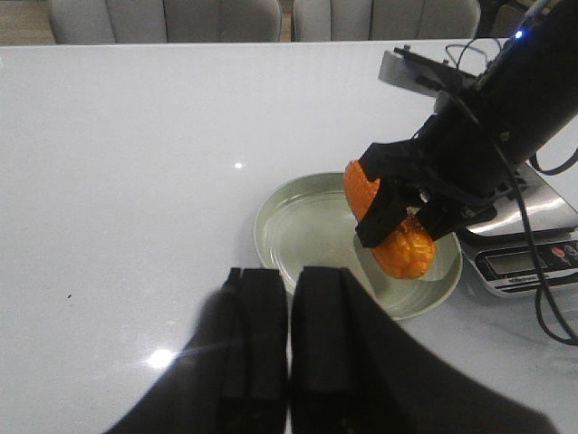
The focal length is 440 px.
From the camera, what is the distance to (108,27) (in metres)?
0.811

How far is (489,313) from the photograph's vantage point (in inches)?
15.95

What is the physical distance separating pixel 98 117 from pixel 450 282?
48.6cm

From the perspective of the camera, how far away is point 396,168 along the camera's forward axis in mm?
299

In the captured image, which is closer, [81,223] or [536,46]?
[536,46]

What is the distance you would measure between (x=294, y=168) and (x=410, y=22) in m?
0.639

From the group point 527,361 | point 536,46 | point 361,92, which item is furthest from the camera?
point 361,92

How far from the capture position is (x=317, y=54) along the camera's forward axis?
32.40 inches

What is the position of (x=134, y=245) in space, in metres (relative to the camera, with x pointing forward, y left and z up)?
(0.429, 0.148, -0.028)

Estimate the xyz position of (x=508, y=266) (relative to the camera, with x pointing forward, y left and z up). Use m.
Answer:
(0.417, -0.204, -0.046)

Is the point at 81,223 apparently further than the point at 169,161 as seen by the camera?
No

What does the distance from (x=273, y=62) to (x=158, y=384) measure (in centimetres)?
77.0

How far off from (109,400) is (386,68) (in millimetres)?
309

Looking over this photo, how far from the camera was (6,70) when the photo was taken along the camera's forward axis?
0.675 metres

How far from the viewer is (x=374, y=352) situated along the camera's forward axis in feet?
0.253

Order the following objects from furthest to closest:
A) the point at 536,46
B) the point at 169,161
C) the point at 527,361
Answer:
the point at 169,161 > the point at 527,361 > the point at 536,46

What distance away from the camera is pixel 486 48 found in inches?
36.11

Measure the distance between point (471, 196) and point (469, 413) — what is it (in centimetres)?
26.7

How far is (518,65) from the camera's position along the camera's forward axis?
10.12 inches

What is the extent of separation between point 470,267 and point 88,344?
33.6 centimetres

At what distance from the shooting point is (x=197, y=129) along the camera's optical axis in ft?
1.952

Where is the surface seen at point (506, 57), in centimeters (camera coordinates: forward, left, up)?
(26.4, -13.1, 9.6)
